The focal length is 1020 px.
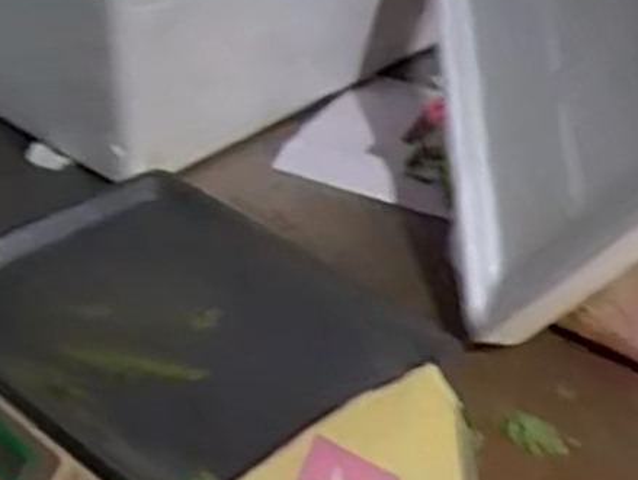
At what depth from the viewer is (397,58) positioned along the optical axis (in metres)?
1.58

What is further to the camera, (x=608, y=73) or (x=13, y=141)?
(x=13, y=141)

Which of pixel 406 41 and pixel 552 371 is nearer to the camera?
pixel 552 371

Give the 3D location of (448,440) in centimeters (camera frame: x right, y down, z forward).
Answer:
(9.0, 13.9, 70.4)

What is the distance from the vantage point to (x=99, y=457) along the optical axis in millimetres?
664

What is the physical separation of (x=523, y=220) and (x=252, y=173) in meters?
0.32

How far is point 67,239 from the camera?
862mm

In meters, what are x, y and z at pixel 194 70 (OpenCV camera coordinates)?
(-0.143, -0.196, 1.204)

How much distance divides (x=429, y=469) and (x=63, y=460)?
23.9 centimetres

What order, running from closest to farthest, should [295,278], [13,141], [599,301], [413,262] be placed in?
1. [295,278]
2. [599,301]
3. [413,262]
4. [13,141]

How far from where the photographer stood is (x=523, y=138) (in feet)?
3.38

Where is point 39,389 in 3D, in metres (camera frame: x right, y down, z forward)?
(-0.183, 0.098, 0.695)

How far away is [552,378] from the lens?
2.921ft

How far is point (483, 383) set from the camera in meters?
0.88

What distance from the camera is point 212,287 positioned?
0.80 meters

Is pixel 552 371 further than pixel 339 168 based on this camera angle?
No

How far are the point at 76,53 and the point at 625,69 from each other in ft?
2.05

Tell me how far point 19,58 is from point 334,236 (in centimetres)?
45.4

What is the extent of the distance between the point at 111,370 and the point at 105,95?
596mm

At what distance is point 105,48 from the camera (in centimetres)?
116.9

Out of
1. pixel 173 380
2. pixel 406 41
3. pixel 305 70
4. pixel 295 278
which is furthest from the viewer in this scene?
pixel 406 41

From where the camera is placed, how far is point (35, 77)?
1269mm

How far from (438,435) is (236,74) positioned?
66.1 centimetres
